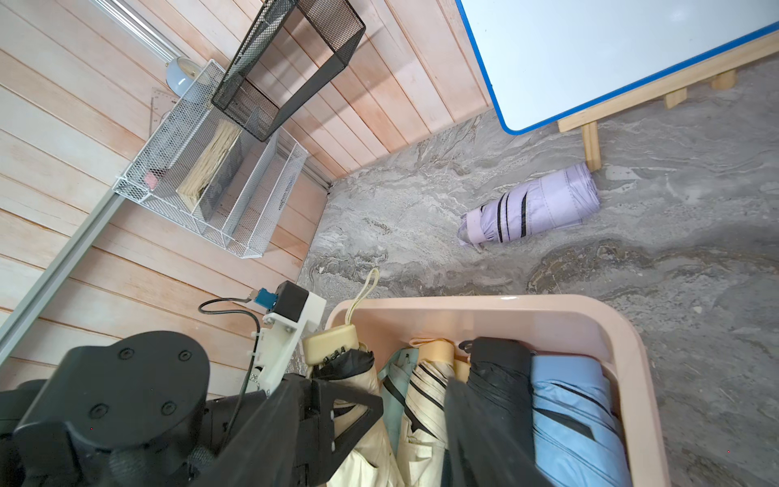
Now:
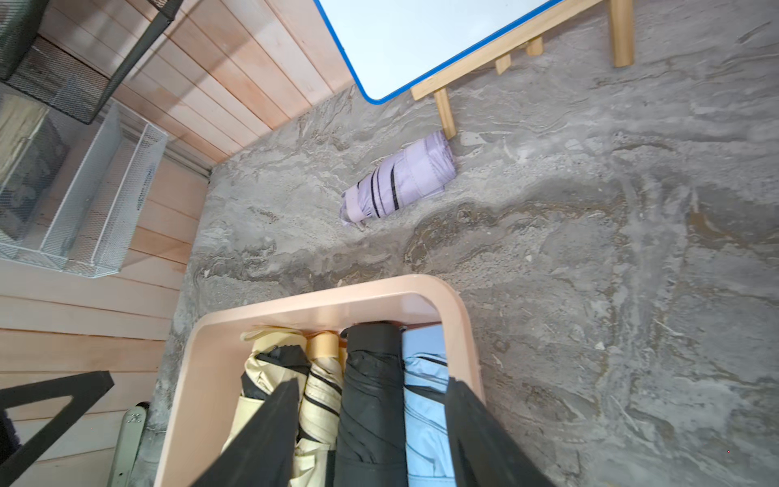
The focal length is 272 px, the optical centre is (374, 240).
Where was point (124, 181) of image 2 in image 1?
[275, 186]
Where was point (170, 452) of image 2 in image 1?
hidden
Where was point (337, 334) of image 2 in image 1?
[454, 344]
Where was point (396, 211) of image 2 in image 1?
[521, 238]
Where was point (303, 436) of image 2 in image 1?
[419, 427]
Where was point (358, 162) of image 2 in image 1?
[479, 188]
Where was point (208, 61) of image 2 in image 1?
[351, 95]
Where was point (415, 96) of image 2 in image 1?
[562, 128]
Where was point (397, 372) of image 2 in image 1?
[526, 393]
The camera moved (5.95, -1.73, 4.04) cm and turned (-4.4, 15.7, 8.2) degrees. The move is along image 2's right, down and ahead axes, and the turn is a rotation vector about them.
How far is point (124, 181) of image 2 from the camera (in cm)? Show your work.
In image 1: (275, 186)
Lens distortion: small
Corrected for the turn = (275, 186) rotated by (4.4, -15.7, -8.2) degrees = (166, 177)
Disparity in x = 166 - 124 = 42 px
Pixels from centre = 166 - 374 = -208 px
Depth = (focal length * move right - pixels from centre * move ahead) / disparity = (272 * 5.95 - (-208) * 4.04) / 42 = (1618.4 - (-840.32)) / 42 = 2458.72 / 42 = 58.5 cm
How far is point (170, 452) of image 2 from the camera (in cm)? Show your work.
In image 1: hidden, so can't triangulate
Depth by eye: about 25.2 cm
